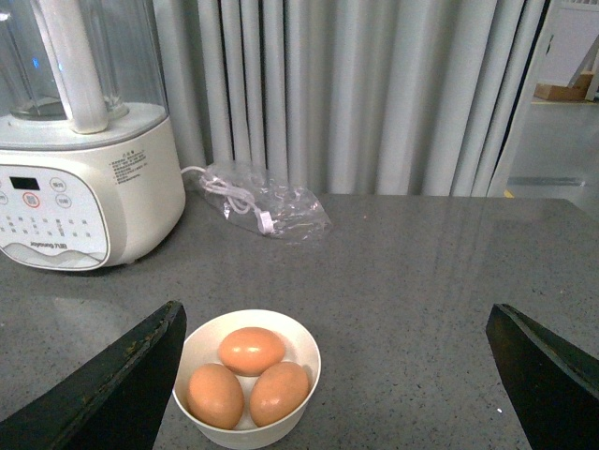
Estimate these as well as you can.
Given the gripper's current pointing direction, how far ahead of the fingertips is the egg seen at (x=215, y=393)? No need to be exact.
10cm.
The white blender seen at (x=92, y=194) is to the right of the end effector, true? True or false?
False.
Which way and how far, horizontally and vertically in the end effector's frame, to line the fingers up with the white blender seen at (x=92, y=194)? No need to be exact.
Left by 23cm, then down by 9cm.
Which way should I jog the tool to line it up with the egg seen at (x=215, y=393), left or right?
Left.
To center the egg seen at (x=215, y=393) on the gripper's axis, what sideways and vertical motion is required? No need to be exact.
Left by 7cm, then down by 18cm.
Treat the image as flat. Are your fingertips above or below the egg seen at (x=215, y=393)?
Above.
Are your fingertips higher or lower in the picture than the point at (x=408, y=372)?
Higher.
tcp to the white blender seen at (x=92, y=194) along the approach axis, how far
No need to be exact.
28cm.
